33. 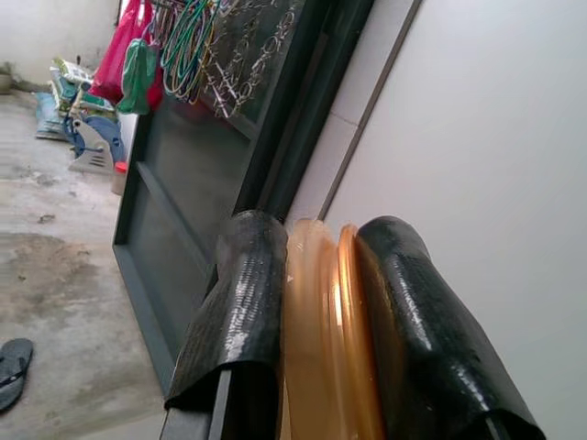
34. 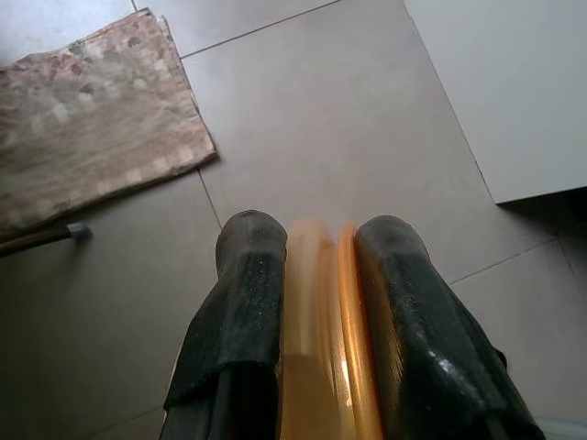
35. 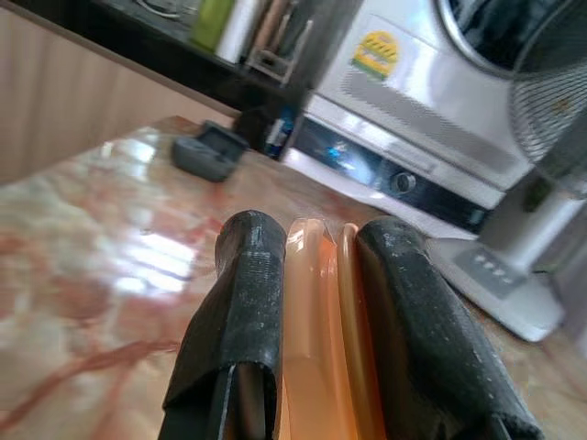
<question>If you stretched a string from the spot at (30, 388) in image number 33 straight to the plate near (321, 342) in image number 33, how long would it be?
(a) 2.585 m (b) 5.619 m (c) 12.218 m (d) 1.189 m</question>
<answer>(d)</answer>
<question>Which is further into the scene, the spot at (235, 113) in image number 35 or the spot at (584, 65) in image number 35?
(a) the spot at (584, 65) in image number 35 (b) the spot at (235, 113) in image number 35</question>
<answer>(b)</answer>
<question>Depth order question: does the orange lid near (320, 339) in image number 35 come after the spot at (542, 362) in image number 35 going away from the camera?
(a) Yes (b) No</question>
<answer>(b)</answer>
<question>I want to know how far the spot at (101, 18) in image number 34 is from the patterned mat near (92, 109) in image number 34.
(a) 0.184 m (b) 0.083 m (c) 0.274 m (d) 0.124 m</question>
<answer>(a)</answer>
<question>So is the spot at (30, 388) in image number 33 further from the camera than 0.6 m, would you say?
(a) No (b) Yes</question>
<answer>(b)</answer>
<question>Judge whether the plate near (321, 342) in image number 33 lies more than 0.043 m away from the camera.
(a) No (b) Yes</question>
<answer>(b)</answer>
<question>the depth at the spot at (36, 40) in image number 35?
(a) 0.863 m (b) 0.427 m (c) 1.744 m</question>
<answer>(a)</answer>
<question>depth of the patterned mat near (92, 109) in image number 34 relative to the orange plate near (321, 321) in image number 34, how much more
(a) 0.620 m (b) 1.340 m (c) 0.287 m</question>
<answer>(a)</answer>
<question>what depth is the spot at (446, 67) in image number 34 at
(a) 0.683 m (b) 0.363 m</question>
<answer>(a)</answer>
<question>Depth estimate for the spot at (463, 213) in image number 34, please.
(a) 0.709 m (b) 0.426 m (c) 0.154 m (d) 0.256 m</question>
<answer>(a)</answer>
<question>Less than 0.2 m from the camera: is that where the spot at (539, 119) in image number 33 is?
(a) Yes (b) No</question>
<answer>(b)</answer>
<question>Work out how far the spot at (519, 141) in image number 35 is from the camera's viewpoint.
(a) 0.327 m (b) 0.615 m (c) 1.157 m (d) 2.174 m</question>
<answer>(b)</answer>
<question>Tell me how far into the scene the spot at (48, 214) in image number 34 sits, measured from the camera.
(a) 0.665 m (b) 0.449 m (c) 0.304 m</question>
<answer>(a)</answer>
